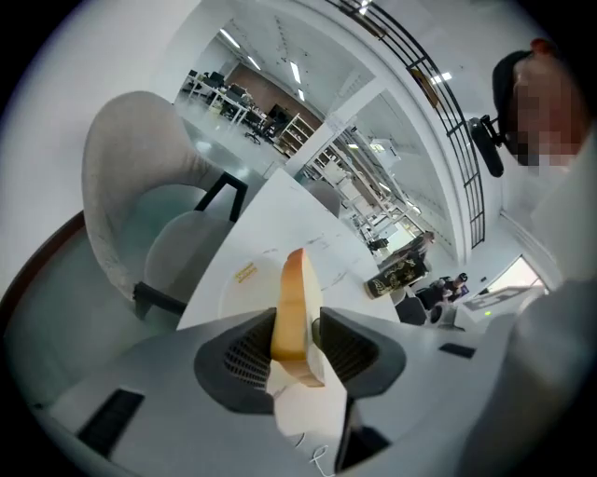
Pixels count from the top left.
Distance from the spot at pixel (215, 217) to the spot at pixel (177, 173)?
a: 0.24 metres b: 0.15 metres c: 0.38 metres d: 0.10 metres
a
Between the spot at pixel (211, 150) and the spot at pixel (350, 262), what's the distance?
a: 4.74 metres b: 1.33 metres c: 2.51 metres
c
depth check: the spot at pixel (316, 126) vs the spot at pixel (215, 217), which is farther
a: the spot at pixel (316, 126) b: the spot at pixel (215, 217)
a
Estimate the true distance between the spot at pixel (258, 243) and the spot at pixel (330, 199).
a: 0.82 metres b: 0.48 metres c: 2.39 metres d: 1.40 metres
a
The spot at pixel (330, 199) is how far from the camera?
a: 0.93 metres b: 0.60 metres
a
